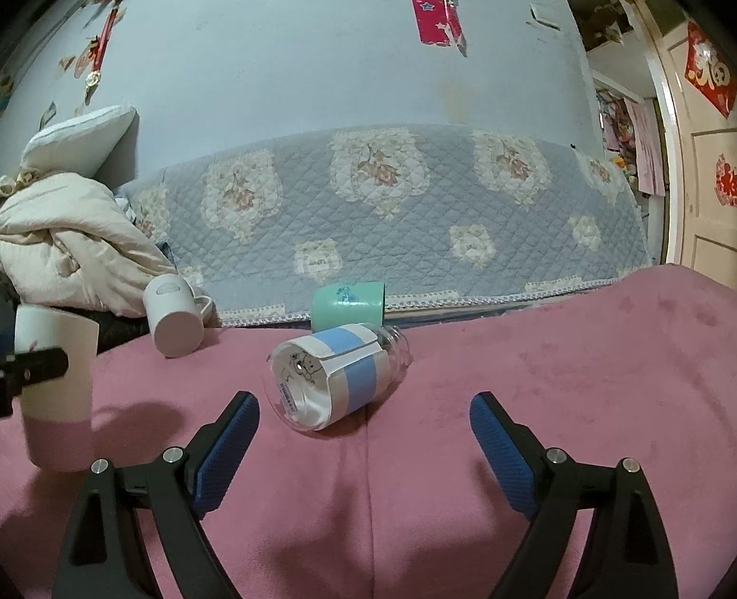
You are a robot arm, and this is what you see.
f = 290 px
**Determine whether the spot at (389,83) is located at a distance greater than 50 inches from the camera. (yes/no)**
No.

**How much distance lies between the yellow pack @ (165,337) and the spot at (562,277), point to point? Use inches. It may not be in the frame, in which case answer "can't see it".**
can't see it

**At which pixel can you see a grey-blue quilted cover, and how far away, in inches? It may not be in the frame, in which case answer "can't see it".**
(389,216), 20.9 inches

